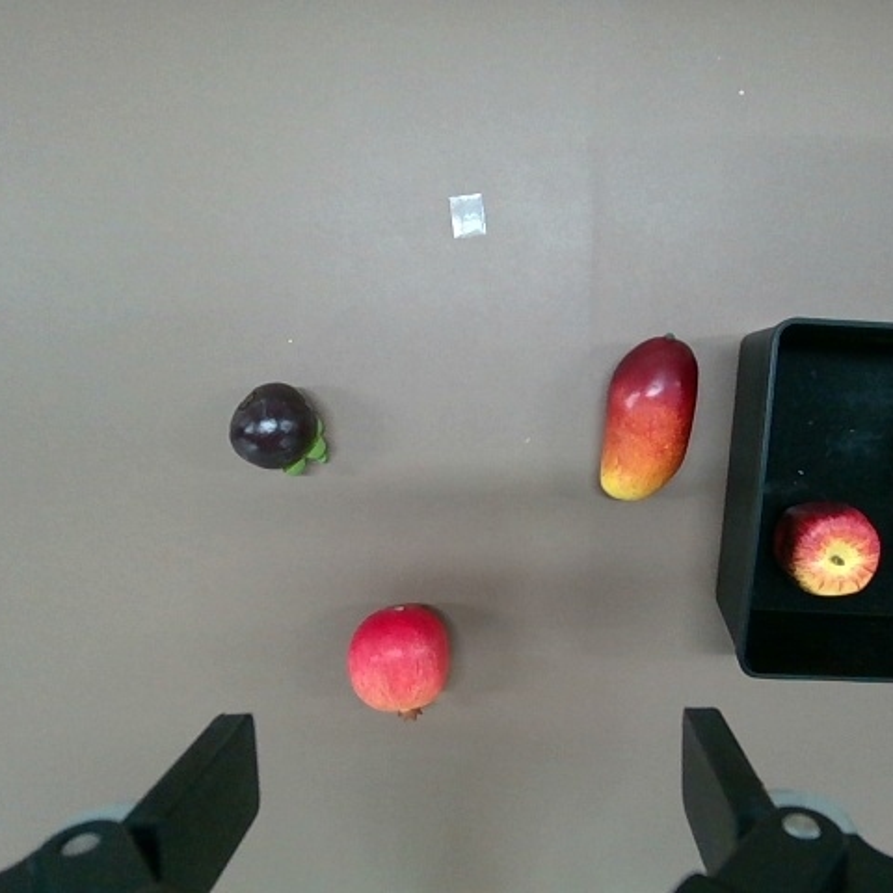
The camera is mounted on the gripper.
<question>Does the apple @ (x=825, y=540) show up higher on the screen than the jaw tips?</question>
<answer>yes</answer>
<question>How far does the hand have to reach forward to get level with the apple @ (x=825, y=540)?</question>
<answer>342 millimetres</answer>
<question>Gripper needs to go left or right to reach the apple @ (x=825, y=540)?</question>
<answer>right</answer>
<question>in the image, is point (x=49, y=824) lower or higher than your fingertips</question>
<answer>lower</answer>
